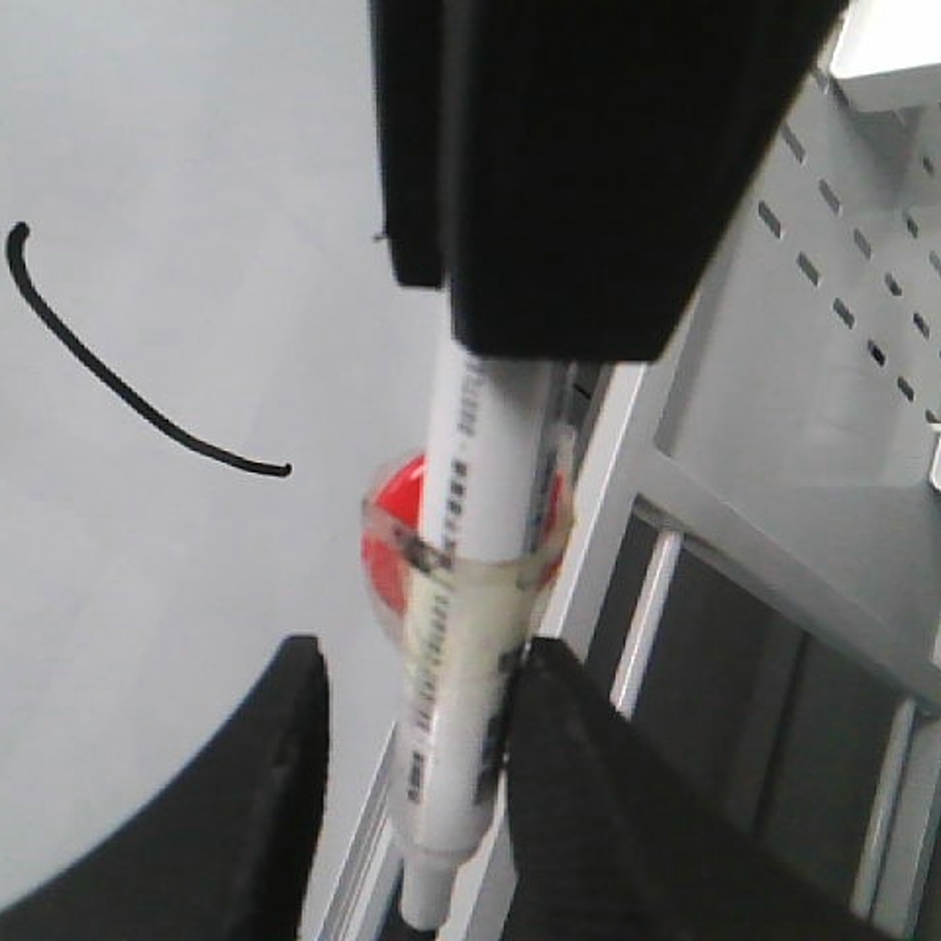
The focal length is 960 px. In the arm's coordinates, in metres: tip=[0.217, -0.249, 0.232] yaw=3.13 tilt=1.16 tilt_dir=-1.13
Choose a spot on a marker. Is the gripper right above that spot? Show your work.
Marker: pixel (469, 510)
Spot straight below the gripper: (422, 707)
Gap right in the image: about 0.020 m
Gap up in the image: about 0.013 m
Image right, in the arm's axes = (cos(yaw), sin(yaw)) = (cos(3.13), sin(3.13)) = (-1.000, 0.012)
Image up, in the arm's axes = (-sin(yaw), cos(yaw)) = (-0.012, -1.000)
Move = gap right * image right + gap up * image up = 0.020 * (-1.000, 0.012) + 0.013 * (-0.012, -1.000) = (-0.020, -0.013) m
Target = tip + move = (0.217, -0.249) + (-0.020, -0.013) = (0.197, -0.262) m
Distance to move = sqrt((-0.020)^2 + (-0.013)^2) = 0.024 m
Lined up (within 0.02 m)? 0.024 >= 0.02, so no
